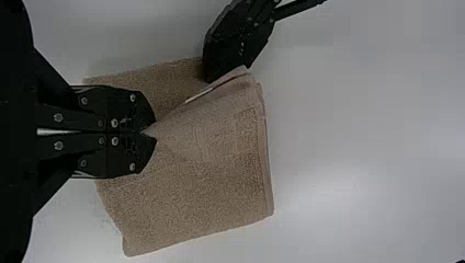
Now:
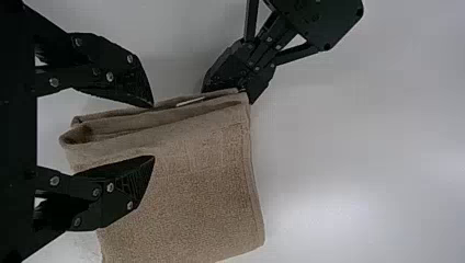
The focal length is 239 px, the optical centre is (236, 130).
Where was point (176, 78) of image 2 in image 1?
[177, 37]
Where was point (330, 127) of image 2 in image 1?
[329, 85]
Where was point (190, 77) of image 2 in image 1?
[191, 35]
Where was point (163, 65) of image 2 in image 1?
[165, 23]
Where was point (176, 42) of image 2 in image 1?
[175, 0]
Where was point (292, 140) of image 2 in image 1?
[292, 98]
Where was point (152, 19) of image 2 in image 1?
out of view
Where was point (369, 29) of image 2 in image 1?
out of view
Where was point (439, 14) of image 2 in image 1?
out of view
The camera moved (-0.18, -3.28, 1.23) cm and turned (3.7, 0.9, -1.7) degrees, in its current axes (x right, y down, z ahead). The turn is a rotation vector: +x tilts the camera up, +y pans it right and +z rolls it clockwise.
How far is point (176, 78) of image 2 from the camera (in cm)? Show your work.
Match in image 1: (177, 37)
Lens distortion: small
Without the rotation = (177, 37) rotated by (-3.7, -0.9, 1.7) degrees = (177, 52)
Parallax in y = 52 − 78 = -26 px
Pixels from centre = 52 − 130 = -78 px
Depth = (focal length × move down − pixels from centre × move ahead) / parallax = (239 × (-3.28) − (-78) × 1.23) / (-26) = (-783.92 − (-95.94)) / (-26) = -687.98 / (-26) = 26.5 cm
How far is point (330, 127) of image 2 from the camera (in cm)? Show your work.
Match in image 1: (329, 85)
Lens distortion: small
Without the rotation = (329, 85) rotated by (-3.7, -0.9, 1.7) degrees = (325, 104)
Parallax in y = 104 − 127 = -23 px
Pixels from centre = 104 − 130 = -26 px
Depth = (focal length × move down − pixels from centre × move ahead) / parallax = (239 × (-3.28) − (-26) × 1.23) / (-23) = (-783.92 − (-31.98)) / (-23) = -751.94 / (-23) = 32.7 cm
